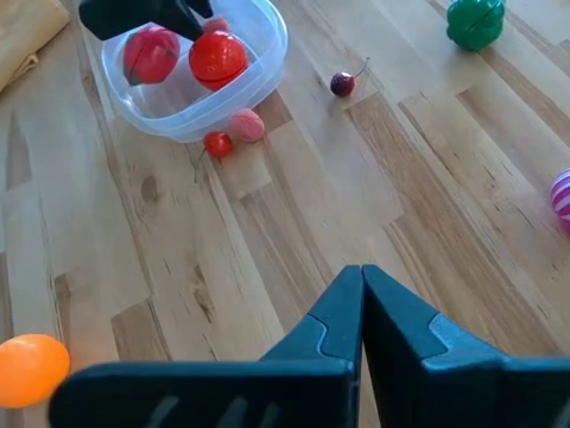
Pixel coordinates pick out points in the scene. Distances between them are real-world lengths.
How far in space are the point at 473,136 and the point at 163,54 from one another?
30.8cm

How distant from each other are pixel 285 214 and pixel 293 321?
0.09 meters

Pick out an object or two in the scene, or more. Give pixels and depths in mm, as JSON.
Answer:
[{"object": "small red fruit", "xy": [217, 145], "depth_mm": 374}, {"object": "dark cherry", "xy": [344, 82], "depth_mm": 363}]

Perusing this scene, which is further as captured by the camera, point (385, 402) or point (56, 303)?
point (56, 303)

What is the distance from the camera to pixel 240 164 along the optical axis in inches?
14.66

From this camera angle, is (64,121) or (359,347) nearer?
(359,347)

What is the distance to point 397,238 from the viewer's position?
0.30 metres

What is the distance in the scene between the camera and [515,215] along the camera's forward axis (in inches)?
11.12

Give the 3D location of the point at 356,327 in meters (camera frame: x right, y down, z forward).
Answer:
(0.013, 0.021, 0.069)

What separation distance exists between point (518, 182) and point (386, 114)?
0.421ft

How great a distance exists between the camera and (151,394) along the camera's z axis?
0.04m

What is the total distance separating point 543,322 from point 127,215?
362 millimetres

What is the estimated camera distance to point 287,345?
0.06 metres

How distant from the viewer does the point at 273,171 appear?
359 mm

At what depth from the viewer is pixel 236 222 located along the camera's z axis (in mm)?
348

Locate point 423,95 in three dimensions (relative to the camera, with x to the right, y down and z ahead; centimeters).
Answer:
(12.9, -11.0, 34.7)

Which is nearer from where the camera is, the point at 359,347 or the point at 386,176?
the point at 359,347

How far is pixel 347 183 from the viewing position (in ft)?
1.09
